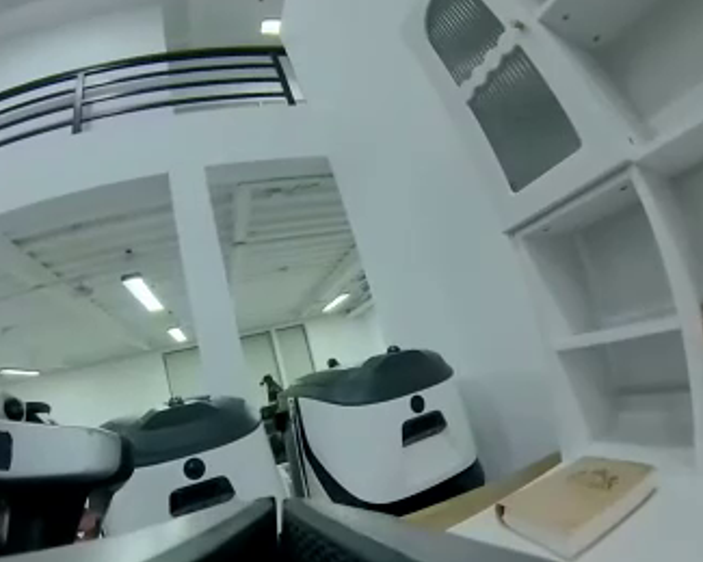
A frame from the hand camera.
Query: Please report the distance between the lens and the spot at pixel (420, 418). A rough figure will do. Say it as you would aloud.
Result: ninety-five centimetres
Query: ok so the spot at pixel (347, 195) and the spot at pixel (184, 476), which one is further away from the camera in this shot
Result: the spot at pixel (347, 195)
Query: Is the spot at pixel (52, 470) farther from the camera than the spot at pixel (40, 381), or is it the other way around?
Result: the spot at pixel (40, 381)
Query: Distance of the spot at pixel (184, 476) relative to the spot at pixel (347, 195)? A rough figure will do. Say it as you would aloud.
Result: one hundred eighty-one centimetres
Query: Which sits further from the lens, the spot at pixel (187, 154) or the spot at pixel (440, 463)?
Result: the spot at pixel (187, 154)
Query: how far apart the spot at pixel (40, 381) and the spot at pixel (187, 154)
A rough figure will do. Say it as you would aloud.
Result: four hundred sixteen centimetres
